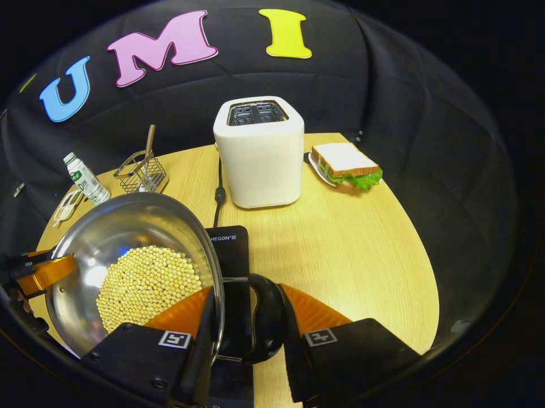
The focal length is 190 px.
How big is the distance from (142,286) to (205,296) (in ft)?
0.39

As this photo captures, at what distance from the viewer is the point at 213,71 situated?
430 millimetres

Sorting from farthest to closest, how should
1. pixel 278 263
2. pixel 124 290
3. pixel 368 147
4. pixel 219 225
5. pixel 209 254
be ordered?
pixel 368 147 > pixel 219 225 > pixel 278 263 > pixel 124 290 > pixel 209 254

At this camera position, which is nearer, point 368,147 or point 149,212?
point 149,212

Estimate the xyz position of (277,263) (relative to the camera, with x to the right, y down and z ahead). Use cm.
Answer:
(1.0, 9.7, 25.0)

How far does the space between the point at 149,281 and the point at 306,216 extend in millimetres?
262

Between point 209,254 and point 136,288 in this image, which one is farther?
point 136,288

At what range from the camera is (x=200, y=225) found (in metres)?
0.14

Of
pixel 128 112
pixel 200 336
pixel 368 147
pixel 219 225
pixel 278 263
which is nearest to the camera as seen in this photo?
pixel 200 336

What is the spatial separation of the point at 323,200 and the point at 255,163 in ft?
0.52

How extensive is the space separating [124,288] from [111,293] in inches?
1.07

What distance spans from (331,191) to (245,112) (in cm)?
24.5

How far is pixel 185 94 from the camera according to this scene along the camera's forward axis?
47.4 cm

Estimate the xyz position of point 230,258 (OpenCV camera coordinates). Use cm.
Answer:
(-4.9, 7.6, 20.9)

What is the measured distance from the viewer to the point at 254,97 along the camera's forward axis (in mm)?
340

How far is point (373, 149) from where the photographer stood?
29.60 inches

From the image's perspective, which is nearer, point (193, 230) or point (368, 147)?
point (193, 230)

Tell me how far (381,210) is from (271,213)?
0.21 metres

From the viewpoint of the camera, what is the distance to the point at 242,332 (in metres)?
0.14

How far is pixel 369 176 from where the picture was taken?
0.32 metres

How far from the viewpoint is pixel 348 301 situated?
19.9 centimetres

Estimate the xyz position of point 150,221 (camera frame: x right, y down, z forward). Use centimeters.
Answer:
(-14.6, 2.3, 18.5)

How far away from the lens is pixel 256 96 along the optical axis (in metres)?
0.55
